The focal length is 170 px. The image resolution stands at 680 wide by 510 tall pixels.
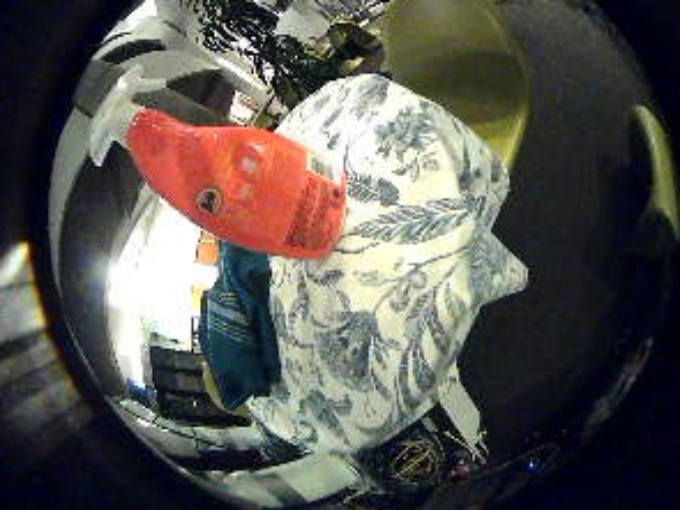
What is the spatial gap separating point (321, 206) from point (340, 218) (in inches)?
1.08

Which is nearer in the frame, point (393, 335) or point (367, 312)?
point (393, 335)

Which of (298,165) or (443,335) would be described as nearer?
(443,335)

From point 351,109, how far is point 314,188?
0.189 m

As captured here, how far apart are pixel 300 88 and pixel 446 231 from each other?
1.829m

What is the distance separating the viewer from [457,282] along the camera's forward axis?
105mm

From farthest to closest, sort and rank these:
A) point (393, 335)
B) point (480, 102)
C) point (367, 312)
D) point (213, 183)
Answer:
point (480, 102) → point (367, 312) → point (393, 335) → point (213, 183)

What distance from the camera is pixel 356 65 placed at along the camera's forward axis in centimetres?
172.0

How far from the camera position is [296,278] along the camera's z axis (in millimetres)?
244

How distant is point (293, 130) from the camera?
39.9 centimetres

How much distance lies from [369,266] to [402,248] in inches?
1.39

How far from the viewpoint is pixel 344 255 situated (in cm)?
18.2

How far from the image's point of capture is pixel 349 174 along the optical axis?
0.197m

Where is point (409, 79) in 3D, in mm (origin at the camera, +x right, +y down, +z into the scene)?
(219, -589, 365)

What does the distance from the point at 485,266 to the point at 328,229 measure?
15.5 centimetres

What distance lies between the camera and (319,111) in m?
0.308

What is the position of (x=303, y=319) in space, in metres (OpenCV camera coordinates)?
(-0.048, 0.083, 0.220)

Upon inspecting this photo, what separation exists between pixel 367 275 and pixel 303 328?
0.120 m

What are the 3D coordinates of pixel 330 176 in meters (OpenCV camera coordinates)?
(-0.012, -0.084, 0.175)

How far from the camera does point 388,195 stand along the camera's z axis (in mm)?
152

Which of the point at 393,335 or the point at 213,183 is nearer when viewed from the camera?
the point at 213,183

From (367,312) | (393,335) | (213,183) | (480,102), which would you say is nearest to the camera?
(213,183)

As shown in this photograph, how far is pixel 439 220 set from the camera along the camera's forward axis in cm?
11.5
